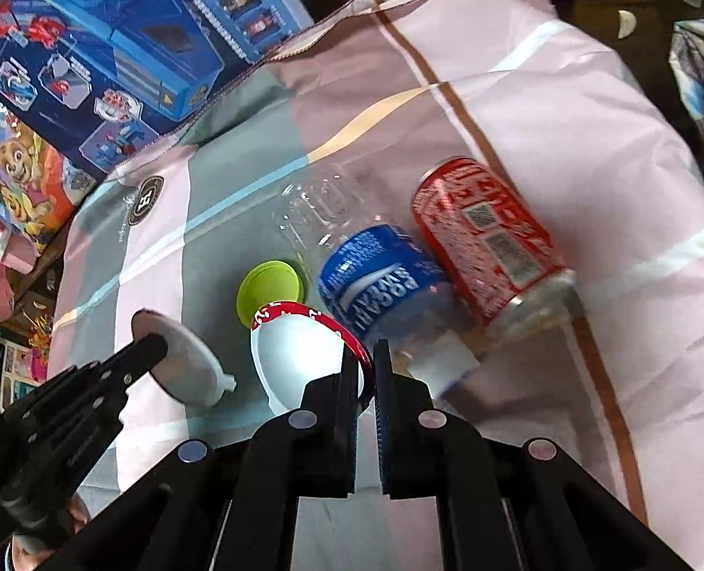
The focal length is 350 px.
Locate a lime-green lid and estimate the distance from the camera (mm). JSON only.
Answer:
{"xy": [270, 290], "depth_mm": 268}

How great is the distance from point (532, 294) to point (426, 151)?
157 millimetres

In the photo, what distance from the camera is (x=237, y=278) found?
0.960 ft

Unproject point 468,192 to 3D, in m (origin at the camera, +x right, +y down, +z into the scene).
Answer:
(0.061, -0.048, 0.173)

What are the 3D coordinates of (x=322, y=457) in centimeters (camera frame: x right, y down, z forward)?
(-0.7, 3.7, 7.0)

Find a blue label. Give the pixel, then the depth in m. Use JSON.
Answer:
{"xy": [382, 284], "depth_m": 0.165}

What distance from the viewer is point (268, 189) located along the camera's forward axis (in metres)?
0.318

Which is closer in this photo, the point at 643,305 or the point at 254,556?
the point at 254,556

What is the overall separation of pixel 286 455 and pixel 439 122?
0.258m

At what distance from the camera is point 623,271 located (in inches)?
6.45

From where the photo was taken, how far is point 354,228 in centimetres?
18.7

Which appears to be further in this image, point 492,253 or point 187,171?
point 187,171

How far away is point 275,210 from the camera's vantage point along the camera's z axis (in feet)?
0.990

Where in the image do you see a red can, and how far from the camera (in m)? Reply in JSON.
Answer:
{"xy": [485, 238], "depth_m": 0.159}

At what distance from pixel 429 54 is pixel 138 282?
0.398 meters

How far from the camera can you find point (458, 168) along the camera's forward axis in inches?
7.05

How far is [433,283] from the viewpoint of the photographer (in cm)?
16.7

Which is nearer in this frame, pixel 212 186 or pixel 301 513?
pixel 301 513

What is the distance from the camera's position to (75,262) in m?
0.501

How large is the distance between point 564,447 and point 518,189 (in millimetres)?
165
